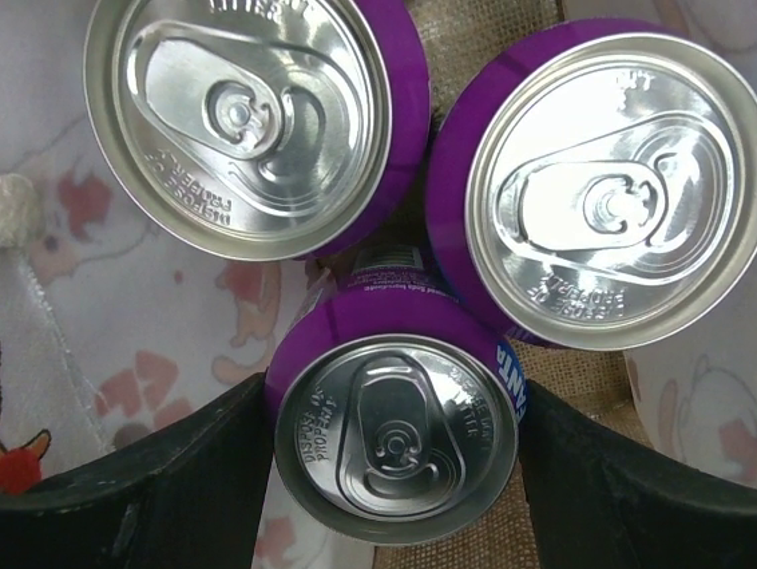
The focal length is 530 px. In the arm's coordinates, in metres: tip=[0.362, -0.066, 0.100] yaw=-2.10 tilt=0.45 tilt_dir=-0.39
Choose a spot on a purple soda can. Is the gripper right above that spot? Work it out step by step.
Purple soda can: pixel (395, 395)
Spot straight below the gripper: (395, 388)
Error right in the image ≈ 0.004 m
Error up in the image ≈ 0.027 m
Image right, in the arm's axes = (cos(yaw), sin(yaw)) = (cos(-2.10), sin(-2.10)) = (-0.505, -0.863)
Image up, in the arm's axes = (-sin(yaw), cos(yaw)) = (0.863, -0.505)
Move = error right × image right + error up × image up = 0.004 × (-0.505, -0.863) + 0.027 × (0.863, -0.505) = (0.021, -0.017) m
Goal = tip + move = (0.362, -0.066) + (0.021, -0.017) = (0.383, -0.083) m
Distance to move = √(0.021² + (-0.017)²) = 0.027 m
Lined up (within 0.02 m)? 0.027 ≥ 0.02, so no
